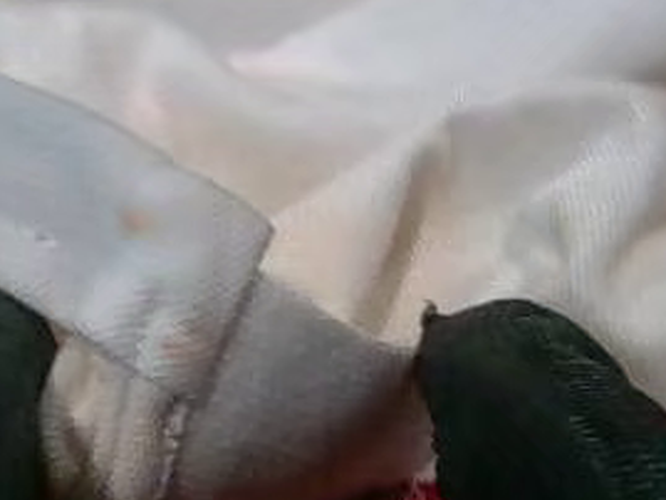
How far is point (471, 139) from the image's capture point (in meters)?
0.134

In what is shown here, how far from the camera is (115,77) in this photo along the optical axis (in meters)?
0.154

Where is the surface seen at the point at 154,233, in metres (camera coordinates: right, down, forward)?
(-0.016, -0.001, 0.088)

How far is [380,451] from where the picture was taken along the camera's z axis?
0.381 feet

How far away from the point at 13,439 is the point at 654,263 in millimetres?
86

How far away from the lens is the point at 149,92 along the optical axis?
0.152 m

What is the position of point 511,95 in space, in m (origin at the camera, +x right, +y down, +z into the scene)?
(0.023, -0.021, 0.139)

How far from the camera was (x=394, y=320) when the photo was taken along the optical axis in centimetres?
11.5

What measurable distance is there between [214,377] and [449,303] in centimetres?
3.7

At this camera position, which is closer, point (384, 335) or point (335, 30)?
point (384, 335)

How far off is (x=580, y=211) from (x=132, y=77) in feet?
0.231

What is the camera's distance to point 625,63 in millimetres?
152

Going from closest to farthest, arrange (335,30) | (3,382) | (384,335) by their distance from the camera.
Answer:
(3,382)
(384,335)
(335,30)

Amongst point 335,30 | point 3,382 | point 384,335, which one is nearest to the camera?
point 3,382

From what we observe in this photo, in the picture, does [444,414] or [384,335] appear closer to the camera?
[444,414]

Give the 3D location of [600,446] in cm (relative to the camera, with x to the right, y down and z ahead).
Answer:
(1.8, 1.4, 7.3)

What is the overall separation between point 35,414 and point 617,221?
3.06 inches

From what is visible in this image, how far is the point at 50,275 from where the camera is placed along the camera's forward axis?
0.297ft

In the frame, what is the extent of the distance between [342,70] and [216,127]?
3.0 cm

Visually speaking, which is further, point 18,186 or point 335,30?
point 335,30

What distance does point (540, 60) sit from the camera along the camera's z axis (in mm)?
152

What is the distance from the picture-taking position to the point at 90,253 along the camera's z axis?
9.0 cm
